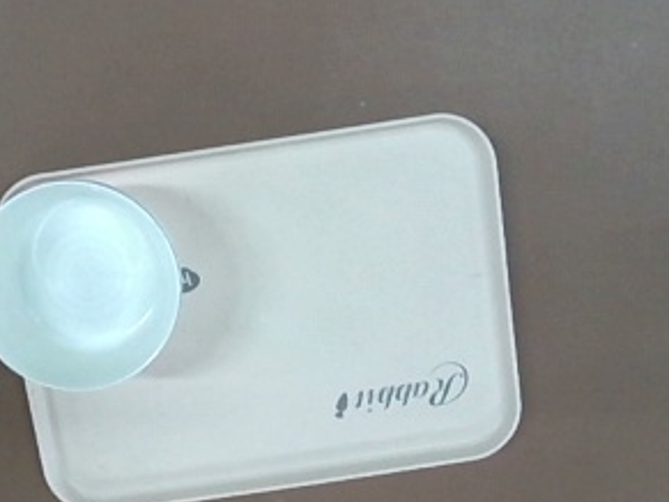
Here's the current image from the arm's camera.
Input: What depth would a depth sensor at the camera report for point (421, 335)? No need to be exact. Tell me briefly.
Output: Roughly 57 cm.
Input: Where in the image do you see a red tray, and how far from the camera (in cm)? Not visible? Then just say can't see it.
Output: can't see it
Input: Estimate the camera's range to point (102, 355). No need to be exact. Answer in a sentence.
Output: Its depth is about 52 cm.
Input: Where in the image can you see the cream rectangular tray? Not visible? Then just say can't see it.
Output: (366, 302)
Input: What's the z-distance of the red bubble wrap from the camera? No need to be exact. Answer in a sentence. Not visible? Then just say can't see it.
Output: can't see it
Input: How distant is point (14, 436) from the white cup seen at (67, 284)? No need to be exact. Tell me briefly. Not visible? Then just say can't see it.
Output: About 11 cm.
